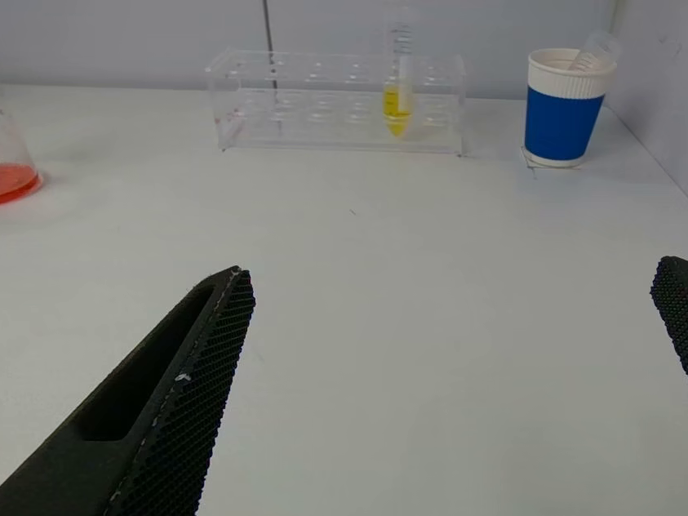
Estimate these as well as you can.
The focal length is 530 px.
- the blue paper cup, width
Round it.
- I'd say 6 cm.
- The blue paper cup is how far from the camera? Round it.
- It's roughly 45 cm from the lens.
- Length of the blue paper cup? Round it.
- Best guess, 11 cm.
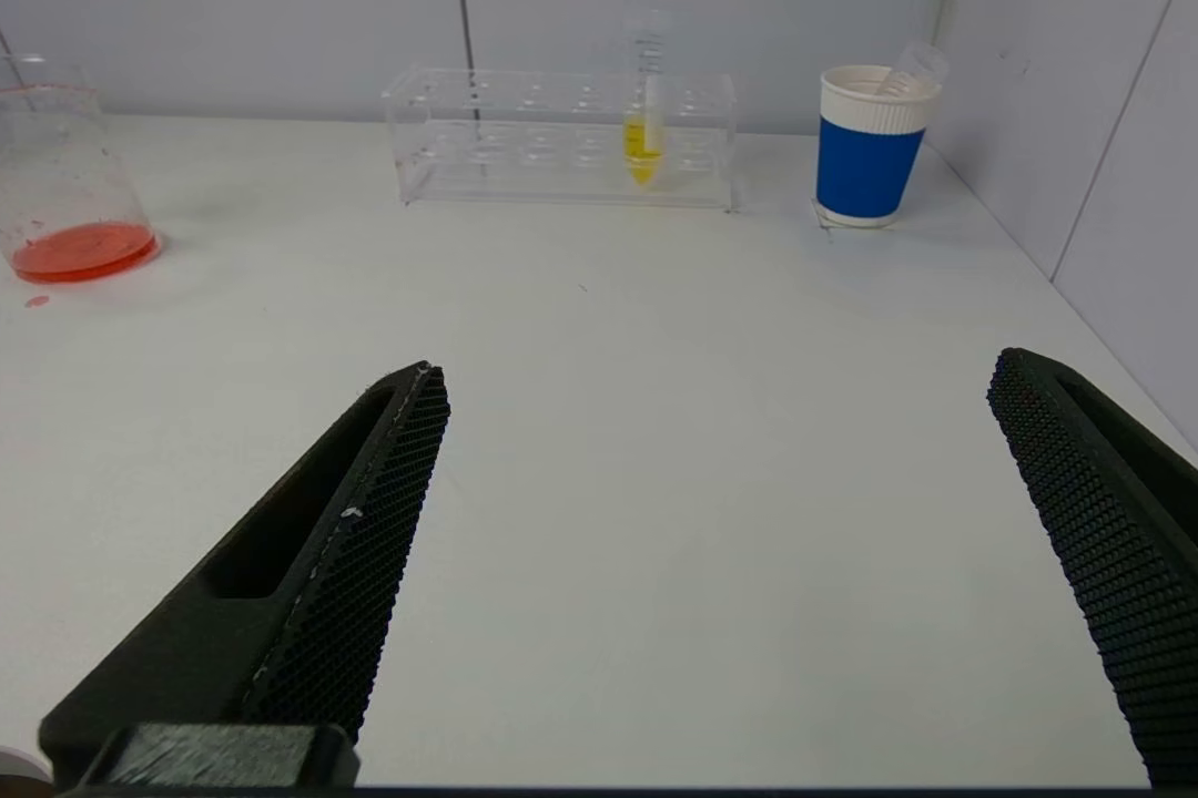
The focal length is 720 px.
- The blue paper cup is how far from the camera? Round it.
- It's roughly 45 cm from the lens.
